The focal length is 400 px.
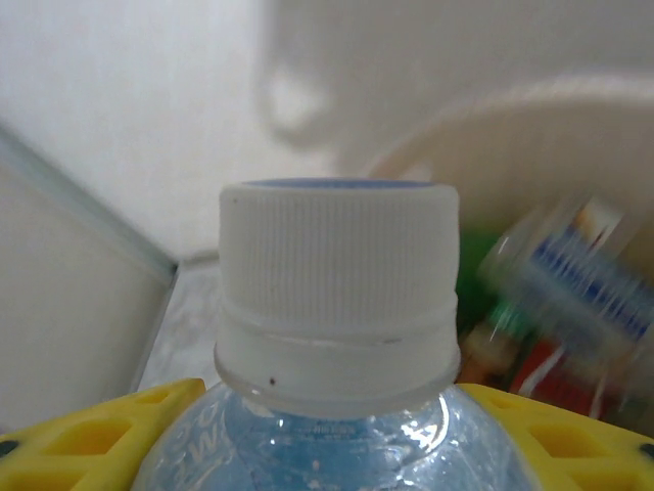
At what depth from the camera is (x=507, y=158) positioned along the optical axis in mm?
345

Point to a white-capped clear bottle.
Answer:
(338, 296)

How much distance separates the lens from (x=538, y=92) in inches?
11.61

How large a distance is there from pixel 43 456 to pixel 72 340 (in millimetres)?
771

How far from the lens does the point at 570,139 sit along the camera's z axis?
1.034 ft

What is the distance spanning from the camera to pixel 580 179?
33.9 centimetres

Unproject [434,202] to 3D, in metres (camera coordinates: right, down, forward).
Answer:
(0.020, -0.009, 0.074)

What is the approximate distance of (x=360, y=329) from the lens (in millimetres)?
71

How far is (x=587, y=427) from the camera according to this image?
0.070 meters

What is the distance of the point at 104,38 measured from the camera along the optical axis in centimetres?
48.4

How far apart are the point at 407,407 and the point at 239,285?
0.128 feet

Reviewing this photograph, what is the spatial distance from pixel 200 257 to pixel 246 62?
48.4 cm

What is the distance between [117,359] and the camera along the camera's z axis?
77.4cm

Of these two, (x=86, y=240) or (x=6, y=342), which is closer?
(x=6, y=342)

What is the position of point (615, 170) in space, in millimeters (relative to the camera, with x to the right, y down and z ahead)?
(227, -62, 312)

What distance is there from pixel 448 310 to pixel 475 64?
46.8 centimetres

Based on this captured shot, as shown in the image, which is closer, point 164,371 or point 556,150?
point 556,150

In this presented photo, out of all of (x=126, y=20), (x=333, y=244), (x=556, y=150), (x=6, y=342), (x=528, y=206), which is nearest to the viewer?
(x=333, y=244)
